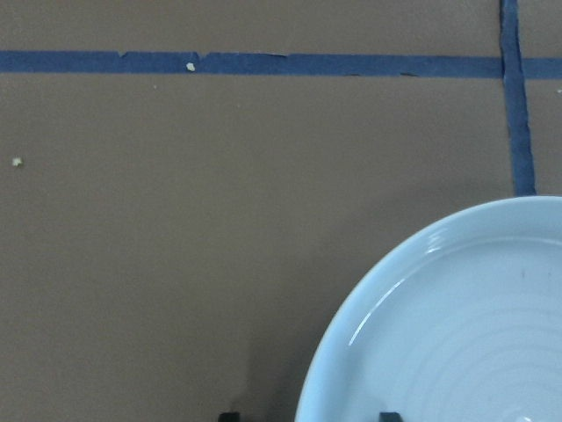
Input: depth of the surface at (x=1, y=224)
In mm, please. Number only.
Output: 157
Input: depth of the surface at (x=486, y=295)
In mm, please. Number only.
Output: 158
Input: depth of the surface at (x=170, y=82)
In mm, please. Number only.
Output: 168
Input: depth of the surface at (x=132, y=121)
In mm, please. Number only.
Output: 165
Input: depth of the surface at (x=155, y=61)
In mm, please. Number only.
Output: 169
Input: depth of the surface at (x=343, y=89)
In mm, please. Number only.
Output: 172
